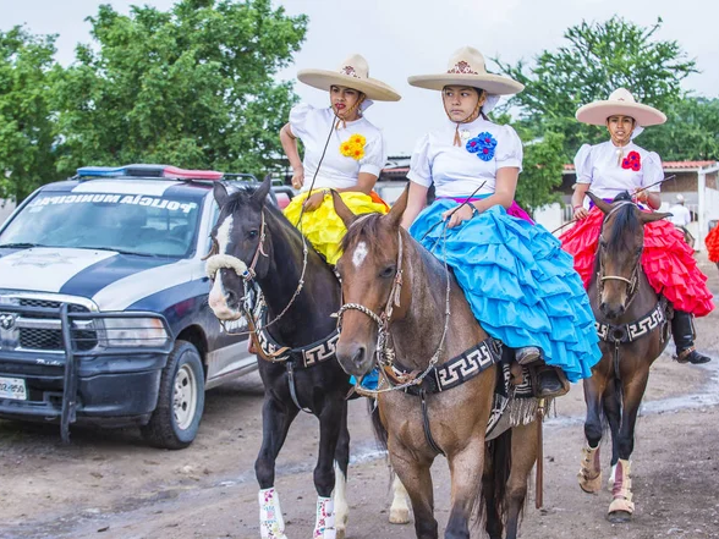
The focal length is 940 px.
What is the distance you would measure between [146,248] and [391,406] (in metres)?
5.10

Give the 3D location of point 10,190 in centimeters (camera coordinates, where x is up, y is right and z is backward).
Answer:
(206, -904, -2432)

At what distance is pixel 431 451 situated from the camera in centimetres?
480

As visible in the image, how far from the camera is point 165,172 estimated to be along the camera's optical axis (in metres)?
10.8

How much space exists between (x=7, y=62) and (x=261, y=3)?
339 inches

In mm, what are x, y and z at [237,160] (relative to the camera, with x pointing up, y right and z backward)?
(2504, -2799, -21613)

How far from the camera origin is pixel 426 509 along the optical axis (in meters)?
4.89

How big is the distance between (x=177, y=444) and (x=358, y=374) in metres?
5.21

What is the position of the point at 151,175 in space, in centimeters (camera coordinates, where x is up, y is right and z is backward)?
(108, -240, -1082)

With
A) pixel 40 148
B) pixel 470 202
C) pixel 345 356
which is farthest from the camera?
pixel 40 148

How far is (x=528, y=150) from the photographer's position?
32.5m

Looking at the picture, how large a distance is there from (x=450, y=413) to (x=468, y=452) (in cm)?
23

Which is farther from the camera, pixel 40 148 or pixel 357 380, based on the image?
pixel 40 148

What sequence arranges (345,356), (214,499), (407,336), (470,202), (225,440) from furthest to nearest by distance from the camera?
1. (225,440)
2. (214,499)
3. (470,202)
4. (407,336)
5. (345,356)

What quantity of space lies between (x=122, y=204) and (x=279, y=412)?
4.27m

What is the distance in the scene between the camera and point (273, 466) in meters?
6.02

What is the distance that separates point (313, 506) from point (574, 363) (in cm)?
285

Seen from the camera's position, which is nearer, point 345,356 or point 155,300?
point 345,356

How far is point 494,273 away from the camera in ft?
16.7

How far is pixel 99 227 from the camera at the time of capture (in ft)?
31.1

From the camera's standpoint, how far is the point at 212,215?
972 cm

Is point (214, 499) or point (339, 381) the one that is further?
point (214, 499)

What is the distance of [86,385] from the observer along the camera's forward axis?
7913 millimetres
